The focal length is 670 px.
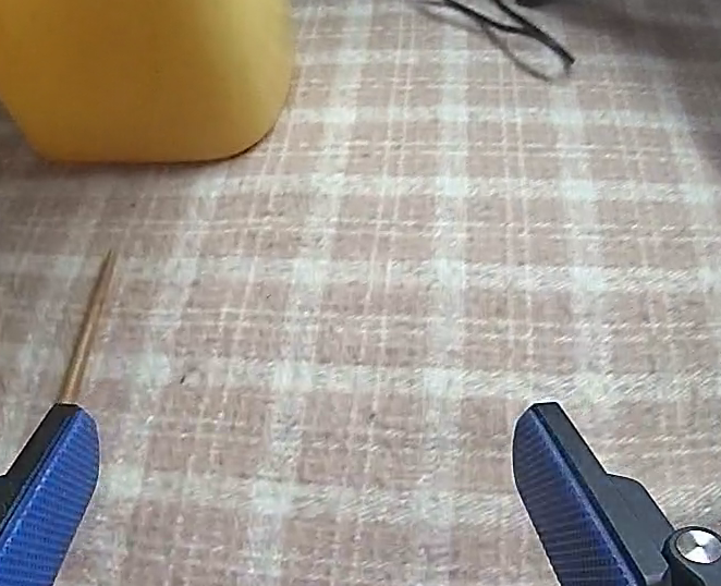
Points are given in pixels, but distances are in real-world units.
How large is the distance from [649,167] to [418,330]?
0.113 metres

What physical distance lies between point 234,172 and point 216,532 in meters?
0.137

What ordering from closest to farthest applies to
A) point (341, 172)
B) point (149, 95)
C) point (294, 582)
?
point (294, 582) → point (149, 95) → point (341, 172)

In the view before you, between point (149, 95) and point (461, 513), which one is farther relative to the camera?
point (149, 95)

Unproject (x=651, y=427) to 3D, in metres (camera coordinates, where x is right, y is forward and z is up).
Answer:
(0.088, 0.186, -0.041)

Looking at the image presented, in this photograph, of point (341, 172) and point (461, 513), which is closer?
point (461, 513)

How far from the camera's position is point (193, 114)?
23.4 centimetres

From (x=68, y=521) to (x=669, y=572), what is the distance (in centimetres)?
8.9

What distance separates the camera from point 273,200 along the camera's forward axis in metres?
0.245

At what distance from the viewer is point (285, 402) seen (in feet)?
0.662

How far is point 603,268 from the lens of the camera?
217 mm

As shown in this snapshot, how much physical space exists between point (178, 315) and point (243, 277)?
26 mm

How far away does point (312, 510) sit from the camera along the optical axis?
0.602ft

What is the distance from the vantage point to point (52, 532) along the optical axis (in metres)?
0.091

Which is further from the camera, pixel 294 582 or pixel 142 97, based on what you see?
pixel 142 97

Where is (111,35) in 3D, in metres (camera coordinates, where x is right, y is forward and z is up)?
(-0.081, 0.197, 0.084)

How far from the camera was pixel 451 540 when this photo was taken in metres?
0.175

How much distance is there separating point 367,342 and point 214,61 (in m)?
0.108

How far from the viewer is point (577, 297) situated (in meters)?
0.212

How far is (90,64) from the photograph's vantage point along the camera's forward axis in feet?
0.688

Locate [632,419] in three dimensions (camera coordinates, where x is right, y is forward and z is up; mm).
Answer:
(82, 188, -39)

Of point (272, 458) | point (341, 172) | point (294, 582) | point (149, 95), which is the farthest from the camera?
point (341, 172)

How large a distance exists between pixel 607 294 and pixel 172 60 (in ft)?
0.539
